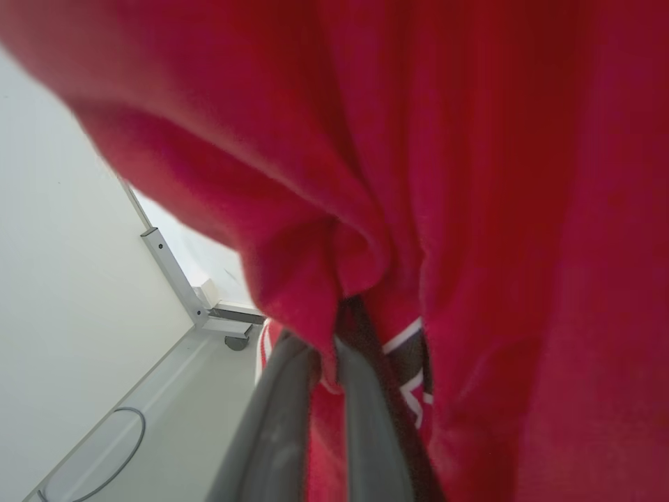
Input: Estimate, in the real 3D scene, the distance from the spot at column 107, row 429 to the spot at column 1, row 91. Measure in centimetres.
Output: About 78.0 cm apart.
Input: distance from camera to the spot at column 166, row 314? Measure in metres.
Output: Estimated at 0.940 m.
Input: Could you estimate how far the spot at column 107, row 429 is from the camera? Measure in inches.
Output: That's 32.1 in.
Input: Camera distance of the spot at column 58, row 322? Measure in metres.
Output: 0.731 m.
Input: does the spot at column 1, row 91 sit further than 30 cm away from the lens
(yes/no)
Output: Yes.
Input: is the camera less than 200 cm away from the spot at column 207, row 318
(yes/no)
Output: Yes.
